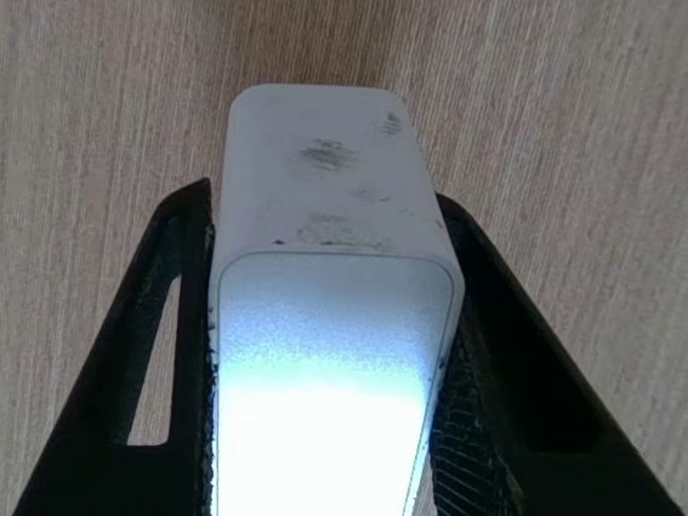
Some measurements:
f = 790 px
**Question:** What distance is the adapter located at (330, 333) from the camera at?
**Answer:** Approximately 9.7 centimetres

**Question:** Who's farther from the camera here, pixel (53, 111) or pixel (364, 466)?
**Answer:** Pixel (53, 111)

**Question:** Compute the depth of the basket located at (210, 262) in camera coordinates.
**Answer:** Not visible

